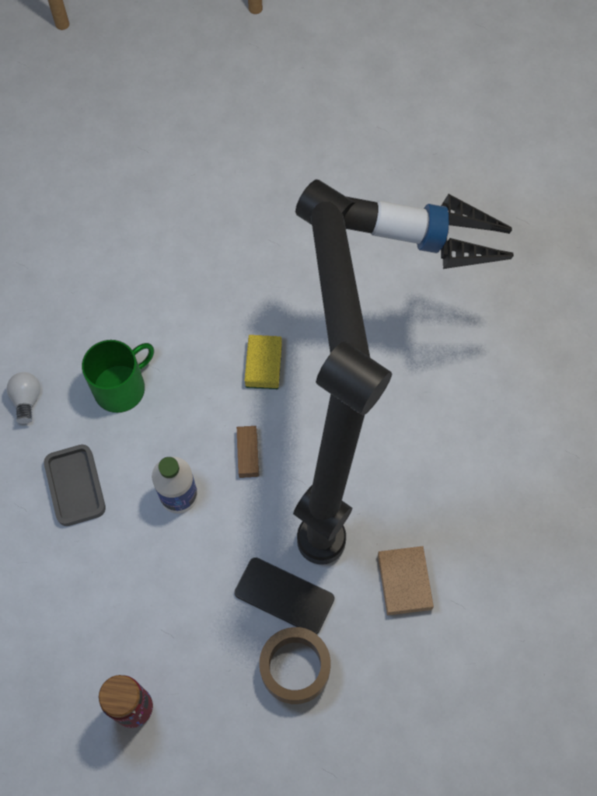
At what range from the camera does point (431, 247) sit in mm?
1490

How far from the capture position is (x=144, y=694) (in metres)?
1.48

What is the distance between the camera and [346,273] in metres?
1.30

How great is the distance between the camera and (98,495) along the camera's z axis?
167.0 cm

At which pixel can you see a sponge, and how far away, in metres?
(263, 361), 1.745 metres

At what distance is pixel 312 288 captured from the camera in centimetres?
183.2

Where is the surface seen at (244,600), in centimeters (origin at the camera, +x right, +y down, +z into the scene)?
(-8.3, 31.0, 161.3)

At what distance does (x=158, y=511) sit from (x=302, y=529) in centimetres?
23.6

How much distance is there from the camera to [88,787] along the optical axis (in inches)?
59.69

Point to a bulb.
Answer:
(23, 395)

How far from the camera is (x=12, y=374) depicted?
5.815 ft

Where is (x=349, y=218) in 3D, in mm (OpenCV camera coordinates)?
(70, -249, 1457)

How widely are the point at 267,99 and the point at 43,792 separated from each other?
1.26 m

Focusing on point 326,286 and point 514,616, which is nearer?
point 326,286

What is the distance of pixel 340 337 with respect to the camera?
120.2 cm

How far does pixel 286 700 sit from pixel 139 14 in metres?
1.35

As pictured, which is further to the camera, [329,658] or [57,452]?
[57,452]

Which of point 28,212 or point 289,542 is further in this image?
point 28,212

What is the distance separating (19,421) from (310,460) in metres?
0.48
